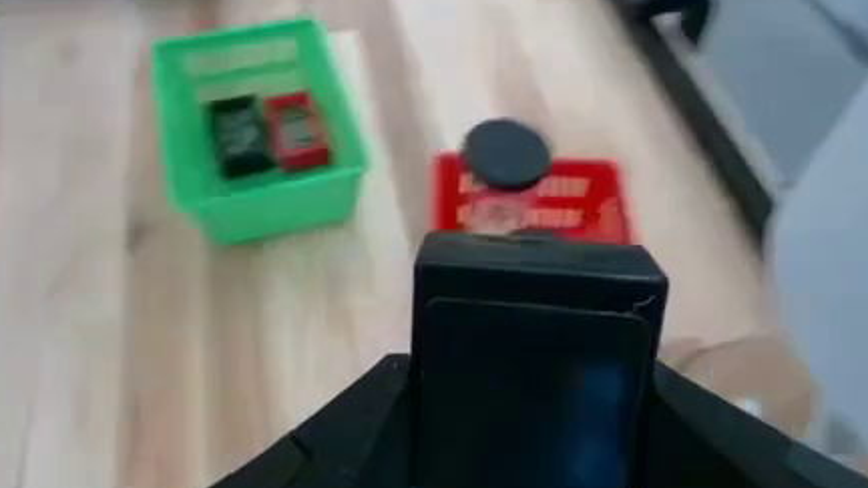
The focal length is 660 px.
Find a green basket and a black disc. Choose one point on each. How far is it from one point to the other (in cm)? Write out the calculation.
Green basket: pixel (266, 59), depth: about 46.1 cm
Black disc: pixel (503, 151), depth: about 33.5 cm
Offset in the image plane: about 18.2 cm
Depth offset = 46.1 - 33.5 = 12.6 cm
Total distance = sqrt(offset in the image plane^2 + depth offset^2) = sqrt(18.2^2 + 12.6^2) = 22.1 cm
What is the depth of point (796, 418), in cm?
33.6
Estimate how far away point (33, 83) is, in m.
0.480
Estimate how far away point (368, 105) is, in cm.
49.2
